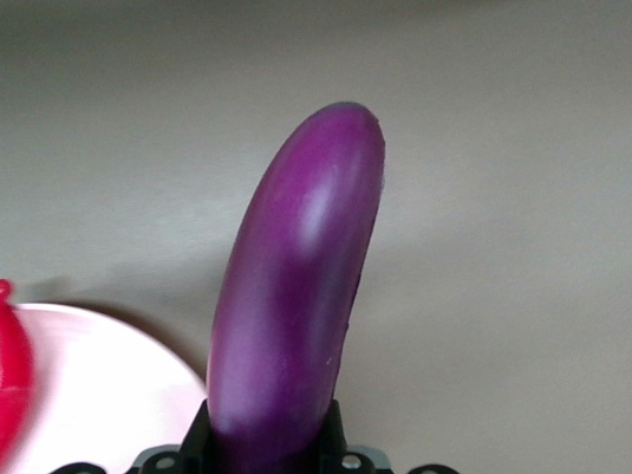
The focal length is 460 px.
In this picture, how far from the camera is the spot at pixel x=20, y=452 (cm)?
about 21.9 cm
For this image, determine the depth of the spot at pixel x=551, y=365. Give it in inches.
about 10.2 in
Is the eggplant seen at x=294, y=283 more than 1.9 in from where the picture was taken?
yes
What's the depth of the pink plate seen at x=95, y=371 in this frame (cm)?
about 22.3 cm
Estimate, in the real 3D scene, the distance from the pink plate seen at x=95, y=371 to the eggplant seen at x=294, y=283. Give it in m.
about 0.163 m
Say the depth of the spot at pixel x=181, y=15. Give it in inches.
about 9.8 in
